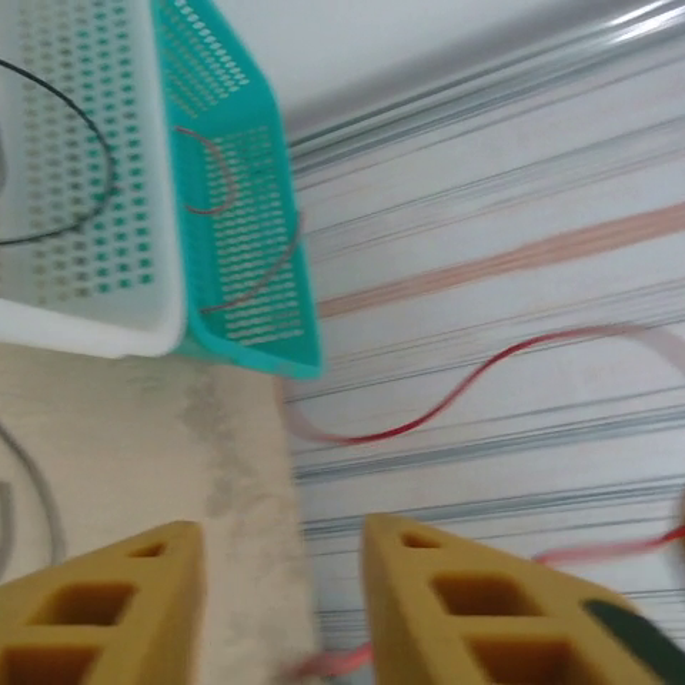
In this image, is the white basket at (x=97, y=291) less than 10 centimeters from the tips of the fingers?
Nope
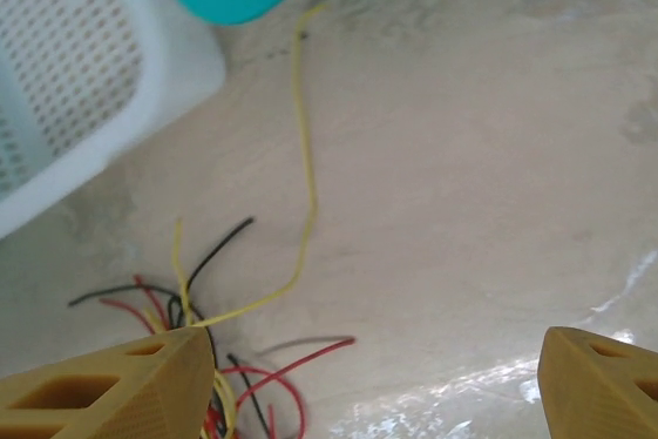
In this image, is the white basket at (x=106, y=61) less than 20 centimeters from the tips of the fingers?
Nope
